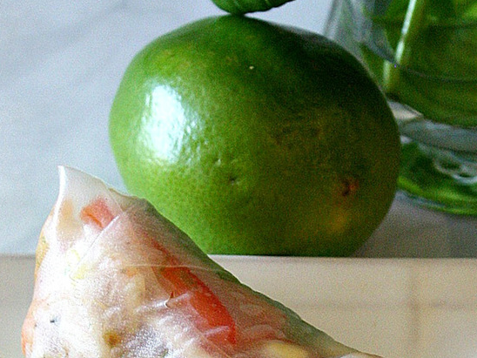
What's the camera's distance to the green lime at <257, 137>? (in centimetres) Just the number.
45.1
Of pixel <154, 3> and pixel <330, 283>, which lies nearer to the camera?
pixel <330, 283>
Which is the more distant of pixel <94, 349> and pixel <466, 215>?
pixel <466, 215>
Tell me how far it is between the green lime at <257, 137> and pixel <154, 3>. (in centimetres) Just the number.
14.9
